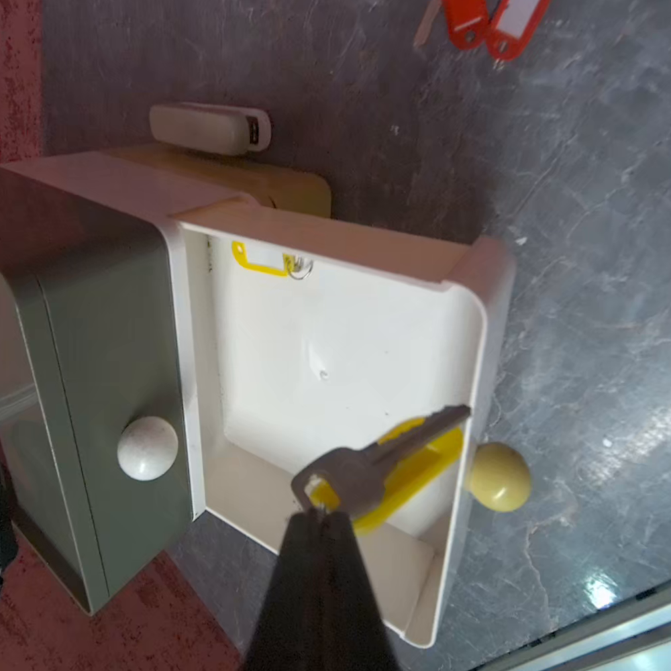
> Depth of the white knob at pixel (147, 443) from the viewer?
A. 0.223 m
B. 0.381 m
A
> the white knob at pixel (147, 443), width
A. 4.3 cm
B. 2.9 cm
B
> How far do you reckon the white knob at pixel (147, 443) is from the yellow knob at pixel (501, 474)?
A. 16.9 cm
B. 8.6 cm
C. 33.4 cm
A
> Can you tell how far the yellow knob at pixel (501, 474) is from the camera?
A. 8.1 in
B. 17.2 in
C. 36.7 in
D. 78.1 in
A
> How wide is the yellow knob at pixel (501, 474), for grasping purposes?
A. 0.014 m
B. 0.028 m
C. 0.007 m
B
